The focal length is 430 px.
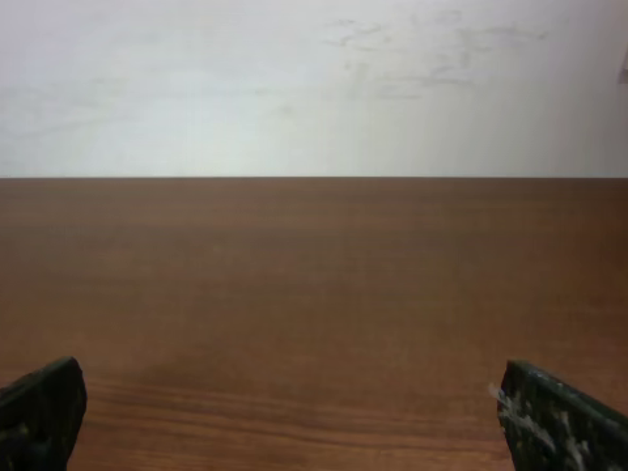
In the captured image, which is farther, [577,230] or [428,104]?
[428,104]

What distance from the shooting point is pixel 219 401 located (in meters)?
0.293

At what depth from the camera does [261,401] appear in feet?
0.959

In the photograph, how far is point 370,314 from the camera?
367mm

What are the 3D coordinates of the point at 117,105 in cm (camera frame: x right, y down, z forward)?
(-28.3, -18.7, 59.2)

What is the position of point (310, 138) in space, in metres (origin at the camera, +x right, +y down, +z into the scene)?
(-0.005, -0.138, 0.601)

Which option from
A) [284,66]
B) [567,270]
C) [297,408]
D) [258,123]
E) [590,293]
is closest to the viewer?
[297,408]

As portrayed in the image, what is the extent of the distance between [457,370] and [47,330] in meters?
0.338

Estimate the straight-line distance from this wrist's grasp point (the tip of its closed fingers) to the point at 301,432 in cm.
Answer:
19.9

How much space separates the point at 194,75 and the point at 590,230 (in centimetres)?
51.9

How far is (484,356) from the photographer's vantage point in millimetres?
324

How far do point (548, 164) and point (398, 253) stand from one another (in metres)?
0.302

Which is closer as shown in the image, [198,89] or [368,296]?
[368,296]

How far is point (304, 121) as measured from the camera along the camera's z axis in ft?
1.930

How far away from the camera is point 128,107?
23.37 inches

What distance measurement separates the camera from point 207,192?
592 mm

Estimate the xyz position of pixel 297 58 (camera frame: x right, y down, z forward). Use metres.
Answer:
(-0.022, -0.229, 0.547)

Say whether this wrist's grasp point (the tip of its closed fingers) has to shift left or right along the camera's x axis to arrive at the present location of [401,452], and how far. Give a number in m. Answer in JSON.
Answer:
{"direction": "right", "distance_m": 0.057}

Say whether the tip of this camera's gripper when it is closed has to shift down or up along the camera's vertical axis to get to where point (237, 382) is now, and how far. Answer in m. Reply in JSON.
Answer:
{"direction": "down", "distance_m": 0.072}

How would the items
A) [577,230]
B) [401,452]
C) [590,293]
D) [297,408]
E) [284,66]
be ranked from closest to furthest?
1. [401,452]
2. [297,408]
3. [590,293]
4. [577,230]
5. [284,66]

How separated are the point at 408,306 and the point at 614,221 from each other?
0.295 meters

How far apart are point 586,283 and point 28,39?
72.6 centimetres

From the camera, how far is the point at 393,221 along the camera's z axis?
50.7cm

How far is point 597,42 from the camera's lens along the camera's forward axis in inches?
20.37

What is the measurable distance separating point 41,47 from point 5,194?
222mm

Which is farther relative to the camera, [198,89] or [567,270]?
[198,89]

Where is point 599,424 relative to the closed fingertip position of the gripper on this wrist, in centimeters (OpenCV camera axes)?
(4.9, -0.5, -2.7)
